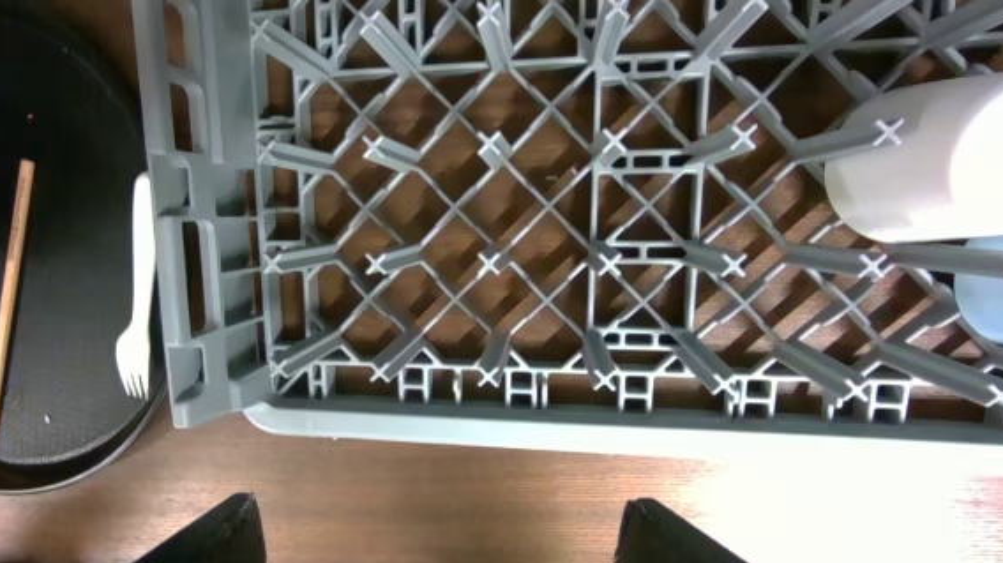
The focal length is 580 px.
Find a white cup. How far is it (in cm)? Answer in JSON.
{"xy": [919, 191], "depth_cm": 22.9}
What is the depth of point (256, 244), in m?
0.368
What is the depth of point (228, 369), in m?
0.345
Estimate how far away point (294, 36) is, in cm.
33.6
